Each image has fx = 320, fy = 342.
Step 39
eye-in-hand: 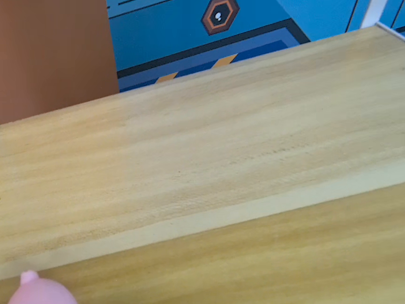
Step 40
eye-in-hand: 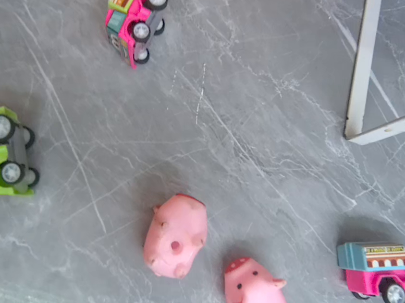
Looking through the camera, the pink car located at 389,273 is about 20.5 centimeters away.
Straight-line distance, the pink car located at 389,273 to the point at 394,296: 1.2 centimeters.
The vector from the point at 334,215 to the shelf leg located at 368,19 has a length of 14.3 centimeters.
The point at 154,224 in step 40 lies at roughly 17.7 centimeters from the camera.
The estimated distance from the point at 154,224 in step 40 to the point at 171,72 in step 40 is 9.7 centimeters.
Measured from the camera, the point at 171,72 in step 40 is 21.7 centimeters away.
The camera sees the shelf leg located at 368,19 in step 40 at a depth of 26.1 centimeters.
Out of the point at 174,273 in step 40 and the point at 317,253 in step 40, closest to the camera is the point at 174,273 in step 40.
